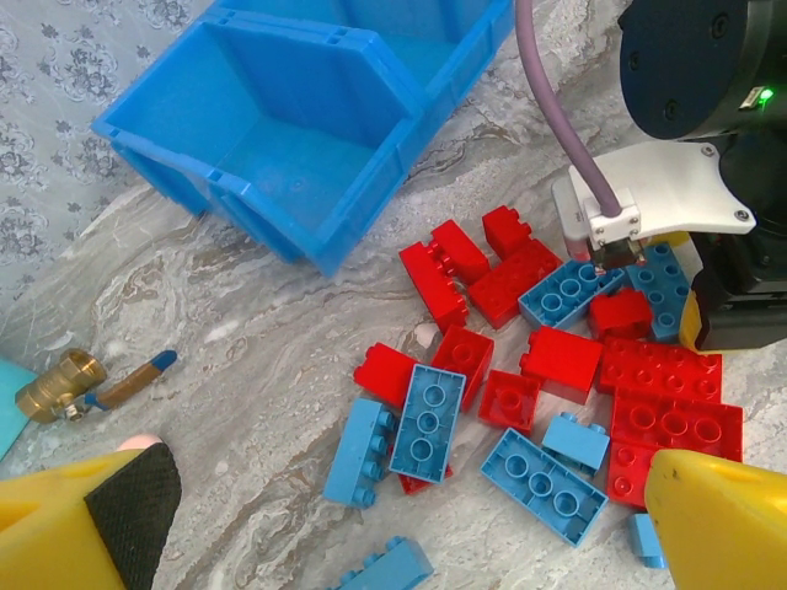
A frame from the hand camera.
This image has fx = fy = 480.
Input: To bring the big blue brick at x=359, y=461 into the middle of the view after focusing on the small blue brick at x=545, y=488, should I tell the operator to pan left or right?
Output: Left
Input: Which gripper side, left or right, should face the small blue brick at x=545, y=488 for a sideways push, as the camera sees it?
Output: Right
